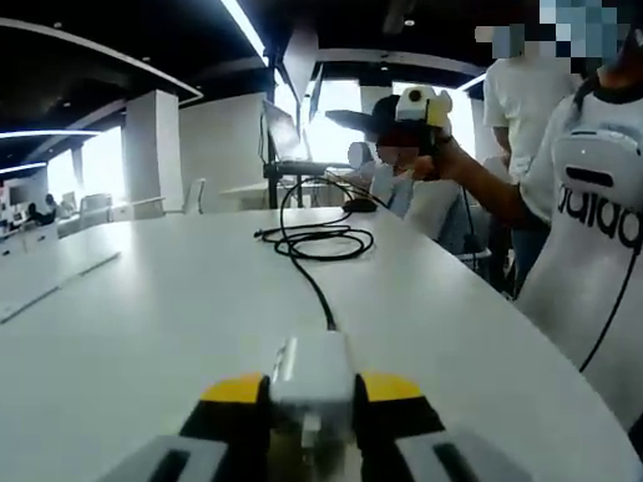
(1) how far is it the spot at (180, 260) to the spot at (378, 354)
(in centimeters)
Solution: 32.3cm.
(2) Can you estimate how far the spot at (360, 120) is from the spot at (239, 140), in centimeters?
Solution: 519.2cm.
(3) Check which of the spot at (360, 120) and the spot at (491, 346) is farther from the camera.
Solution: The spot at (360, 120).
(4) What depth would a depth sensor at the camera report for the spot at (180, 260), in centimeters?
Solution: 35.5cm.
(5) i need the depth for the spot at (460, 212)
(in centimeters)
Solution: 92.8cm.
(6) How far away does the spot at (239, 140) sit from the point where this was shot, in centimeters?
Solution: 488.7cm.
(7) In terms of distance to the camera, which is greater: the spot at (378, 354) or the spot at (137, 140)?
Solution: The spot at (137, 140).
